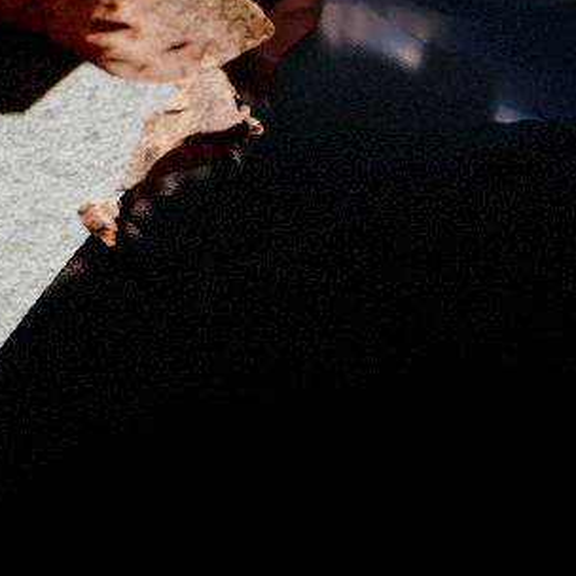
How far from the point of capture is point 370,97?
435 inches

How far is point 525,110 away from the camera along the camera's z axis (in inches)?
411

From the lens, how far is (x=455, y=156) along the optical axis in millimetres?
9943

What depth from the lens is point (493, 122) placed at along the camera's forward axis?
34.0 feet

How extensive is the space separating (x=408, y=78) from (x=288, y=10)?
3.56m

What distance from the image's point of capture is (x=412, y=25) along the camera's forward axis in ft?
40.3

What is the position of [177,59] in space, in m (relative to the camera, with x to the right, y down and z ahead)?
(-2.17, -4.53, 11.80)

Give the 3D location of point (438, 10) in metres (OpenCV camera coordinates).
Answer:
(3.24, -5.95, 12.53)

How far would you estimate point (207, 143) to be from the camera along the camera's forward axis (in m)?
10.3

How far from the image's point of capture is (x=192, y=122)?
34.3ft

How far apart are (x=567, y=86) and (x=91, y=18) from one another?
29.7 feet

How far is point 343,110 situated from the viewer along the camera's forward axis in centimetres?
1090

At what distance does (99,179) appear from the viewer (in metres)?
10.2

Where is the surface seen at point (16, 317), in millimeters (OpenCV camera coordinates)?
(-3874, 396, 8841)
